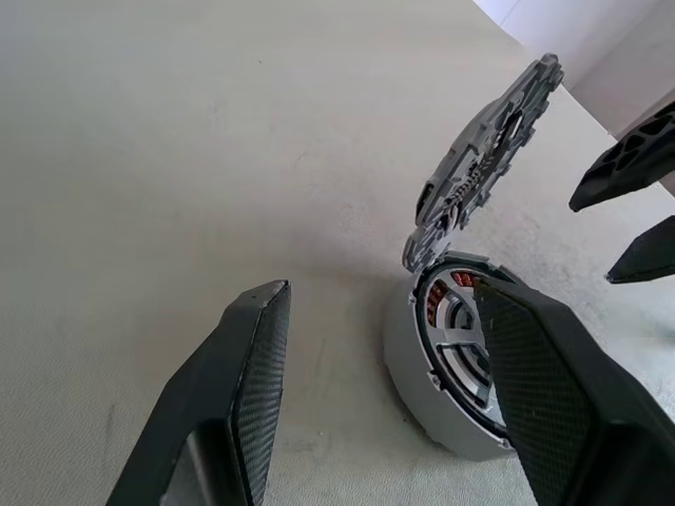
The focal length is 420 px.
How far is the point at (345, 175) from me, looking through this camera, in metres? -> The depth is 0.240 metres.
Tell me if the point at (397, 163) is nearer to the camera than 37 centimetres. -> yes
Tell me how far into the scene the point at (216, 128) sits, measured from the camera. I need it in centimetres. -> The depth is 21.4 centimetres.
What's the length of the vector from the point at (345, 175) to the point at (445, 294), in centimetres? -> I get 9.6 centimetres.
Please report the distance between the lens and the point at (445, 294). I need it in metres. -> Roughly 0.182 metres from the viewpoint.
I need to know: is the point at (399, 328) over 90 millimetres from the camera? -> yes
